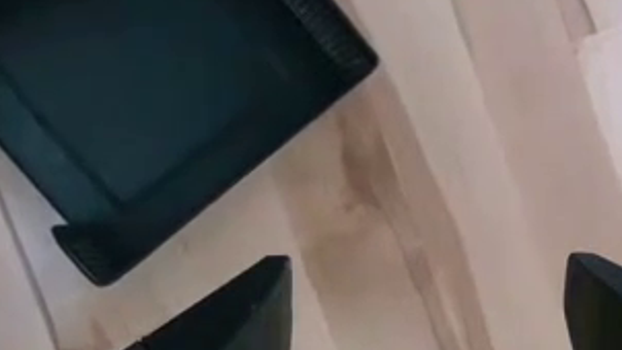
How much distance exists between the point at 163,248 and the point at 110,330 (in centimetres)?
3.3

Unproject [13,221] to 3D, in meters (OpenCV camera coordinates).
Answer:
(-0.098, 0.015, 0.233)

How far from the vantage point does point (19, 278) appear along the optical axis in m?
0.233

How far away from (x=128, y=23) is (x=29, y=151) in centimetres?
5.4

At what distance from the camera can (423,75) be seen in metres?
0.255

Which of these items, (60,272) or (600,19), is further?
(600,19)

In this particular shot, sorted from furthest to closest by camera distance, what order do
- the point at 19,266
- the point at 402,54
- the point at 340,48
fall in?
the point at 402,54, the point at 19,266, the point at 340,48

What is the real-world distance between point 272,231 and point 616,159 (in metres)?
0.143

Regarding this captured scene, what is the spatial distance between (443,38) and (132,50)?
11.4 cm

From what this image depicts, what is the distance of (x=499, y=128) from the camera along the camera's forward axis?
258mm

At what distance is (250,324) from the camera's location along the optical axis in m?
0.081

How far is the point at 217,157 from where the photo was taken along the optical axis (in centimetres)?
24.2

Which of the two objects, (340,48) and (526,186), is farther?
(526,186)

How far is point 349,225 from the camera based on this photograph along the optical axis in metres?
0.249

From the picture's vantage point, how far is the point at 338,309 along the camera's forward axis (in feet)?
0.810

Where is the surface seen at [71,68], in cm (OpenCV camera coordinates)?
(-8.0, -3.6, 23.6)

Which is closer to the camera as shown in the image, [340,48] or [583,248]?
[340,48]

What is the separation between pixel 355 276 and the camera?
248 mm

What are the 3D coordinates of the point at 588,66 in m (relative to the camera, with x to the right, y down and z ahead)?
(0.113, -0.044, 0.264)

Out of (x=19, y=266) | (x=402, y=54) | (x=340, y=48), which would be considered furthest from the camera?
(x=402, y=54)

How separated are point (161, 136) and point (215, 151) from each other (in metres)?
0.019

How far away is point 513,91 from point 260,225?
112 millimetres

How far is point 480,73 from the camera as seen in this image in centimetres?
25.8
